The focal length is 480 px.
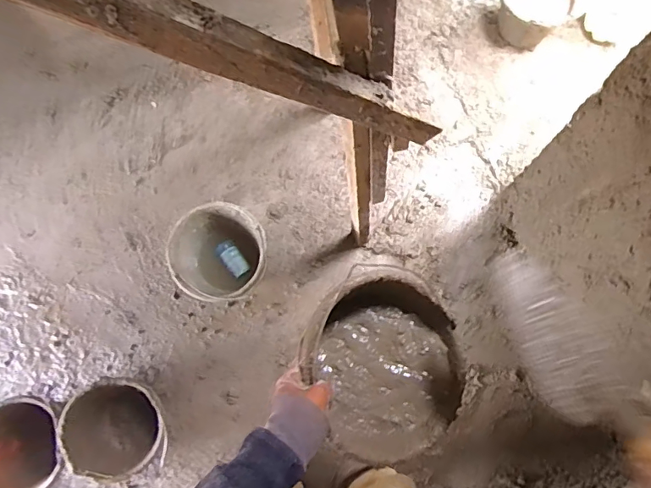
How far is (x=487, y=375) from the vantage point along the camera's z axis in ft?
4.20

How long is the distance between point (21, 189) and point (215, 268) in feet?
2.05

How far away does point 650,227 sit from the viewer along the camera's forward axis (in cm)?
83.5

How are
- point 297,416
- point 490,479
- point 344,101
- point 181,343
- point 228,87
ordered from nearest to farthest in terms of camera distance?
point 297,416, point 344,101, point 490,479, point 181,343, point 228,87

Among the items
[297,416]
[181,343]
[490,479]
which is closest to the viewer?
[297,416]

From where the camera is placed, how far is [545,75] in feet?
4.79

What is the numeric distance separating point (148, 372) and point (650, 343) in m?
1.25

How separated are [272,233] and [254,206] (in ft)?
0.32

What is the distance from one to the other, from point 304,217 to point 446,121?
1.806ft

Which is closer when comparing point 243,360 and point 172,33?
point 172,33

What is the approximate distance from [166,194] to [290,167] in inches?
14.72

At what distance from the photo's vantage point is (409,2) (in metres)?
1.56

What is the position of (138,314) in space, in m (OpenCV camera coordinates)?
(-0.518, 0.198, 1.372)

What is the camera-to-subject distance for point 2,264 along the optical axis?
4.522 ft

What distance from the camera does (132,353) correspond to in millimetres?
1350

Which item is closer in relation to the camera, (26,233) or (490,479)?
(490,479)

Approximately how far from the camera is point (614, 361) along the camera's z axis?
108.9cm

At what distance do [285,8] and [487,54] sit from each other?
651mm

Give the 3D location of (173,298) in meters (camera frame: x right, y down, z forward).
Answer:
(-0.423, 0.156, 1.378)

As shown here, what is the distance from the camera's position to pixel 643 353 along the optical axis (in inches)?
39.09

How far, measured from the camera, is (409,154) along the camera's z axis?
1478 mm

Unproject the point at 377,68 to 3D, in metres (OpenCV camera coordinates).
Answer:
(0.075, -0.246, 0.669)

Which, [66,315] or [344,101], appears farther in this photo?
[66,315]
